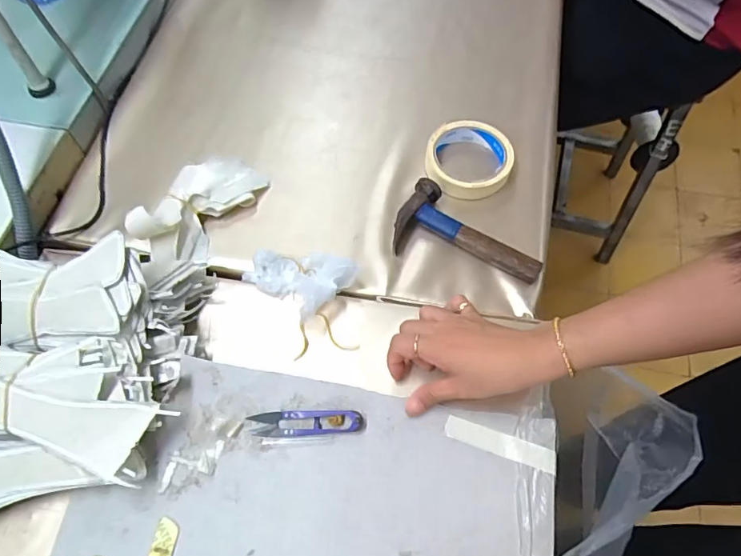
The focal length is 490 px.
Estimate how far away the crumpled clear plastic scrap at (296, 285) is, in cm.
49.6
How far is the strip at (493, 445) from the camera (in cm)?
43.5
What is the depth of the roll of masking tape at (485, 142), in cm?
56.4
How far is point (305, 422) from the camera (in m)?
0.433
